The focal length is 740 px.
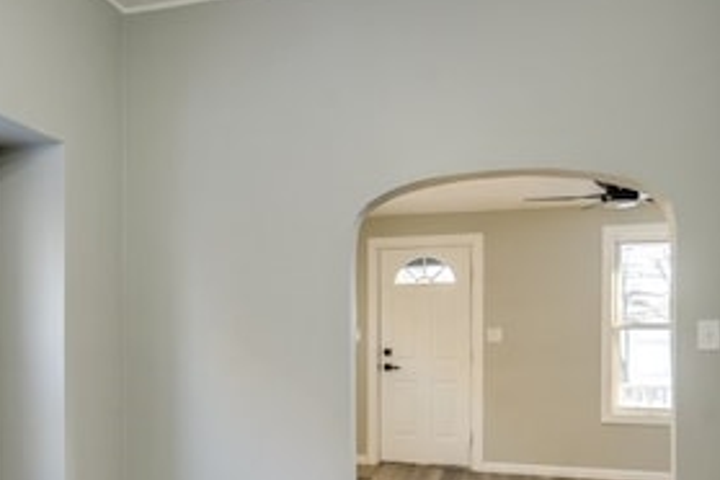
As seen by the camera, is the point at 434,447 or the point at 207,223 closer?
the point at 207,223

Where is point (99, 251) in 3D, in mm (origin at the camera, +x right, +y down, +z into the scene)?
(-1394, 49, 3781)

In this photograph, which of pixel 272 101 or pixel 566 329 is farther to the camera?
pixel 566 329

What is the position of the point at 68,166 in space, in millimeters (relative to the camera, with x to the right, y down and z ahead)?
(-1456, -380, 3547)

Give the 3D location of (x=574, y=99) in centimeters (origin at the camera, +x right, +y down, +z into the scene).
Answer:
(91, -60, 377)

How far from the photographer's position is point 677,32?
3743 mm

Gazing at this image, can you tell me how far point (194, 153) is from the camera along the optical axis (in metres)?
4.01

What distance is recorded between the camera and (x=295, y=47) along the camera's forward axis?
4.00 metres

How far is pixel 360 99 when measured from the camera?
12.8 ft

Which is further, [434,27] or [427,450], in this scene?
[427,450]

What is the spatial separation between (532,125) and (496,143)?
17 cm

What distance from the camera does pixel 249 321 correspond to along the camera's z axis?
3.85 metres

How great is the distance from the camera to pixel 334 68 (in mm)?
3951

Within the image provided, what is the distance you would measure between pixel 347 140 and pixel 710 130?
1.54 m

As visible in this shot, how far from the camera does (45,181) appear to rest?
3520mm

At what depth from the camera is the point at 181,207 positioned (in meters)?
3.98

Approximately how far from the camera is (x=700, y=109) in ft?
12.1

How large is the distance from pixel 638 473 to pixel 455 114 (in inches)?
180

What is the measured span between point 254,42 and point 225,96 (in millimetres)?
307

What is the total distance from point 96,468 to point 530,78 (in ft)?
9.37

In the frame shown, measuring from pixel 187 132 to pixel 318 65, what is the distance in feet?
2.52
